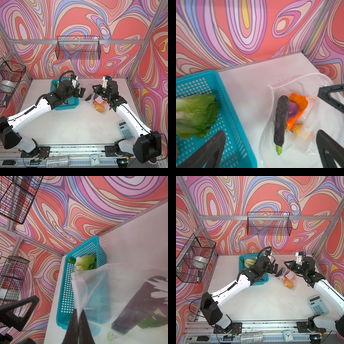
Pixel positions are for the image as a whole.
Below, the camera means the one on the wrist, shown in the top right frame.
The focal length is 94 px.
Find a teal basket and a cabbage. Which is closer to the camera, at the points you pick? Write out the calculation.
Teal basket: pixel (216, 75), depth ~ 34.7 cm
Cabbage: pixel (186, 115), depth ~ 27.1 cm
Compare the depths: 27.1 < 34.7
Closer: cabbage
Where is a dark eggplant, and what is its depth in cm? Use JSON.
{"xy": [281, 120], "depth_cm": 27.1}
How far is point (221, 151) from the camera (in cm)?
8.9
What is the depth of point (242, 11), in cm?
38.9
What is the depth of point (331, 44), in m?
0.580
